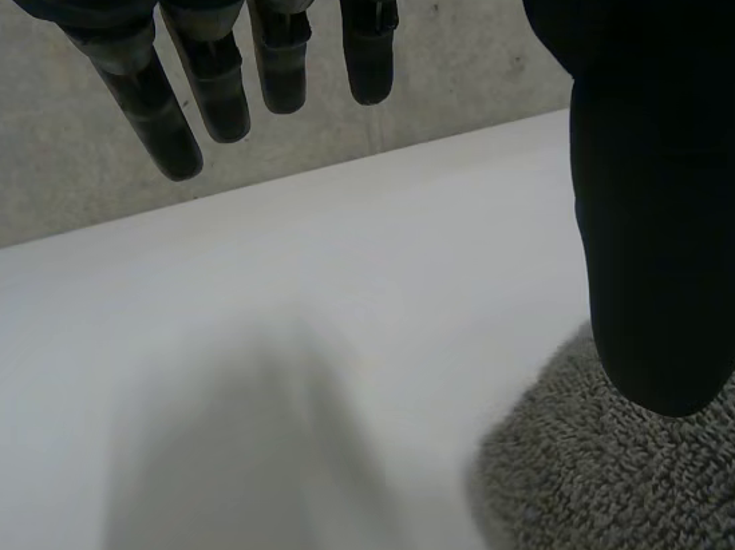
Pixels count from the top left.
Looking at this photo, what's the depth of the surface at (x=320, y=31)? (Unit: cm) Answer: 59.3 cm
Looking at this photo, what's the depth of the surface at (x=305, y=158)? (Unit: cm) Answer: 63.5 cm
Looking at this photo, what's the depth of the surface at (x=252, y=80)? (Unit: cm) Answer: 58.2 cm
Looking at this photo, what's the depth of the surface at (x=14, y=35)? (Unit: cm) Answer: 49.7 cm
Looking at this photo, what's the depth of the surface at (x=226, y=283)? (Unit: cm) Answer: 43.2 cm
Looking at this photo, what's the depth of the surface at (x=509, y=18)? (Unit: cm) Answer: 67.0 cm
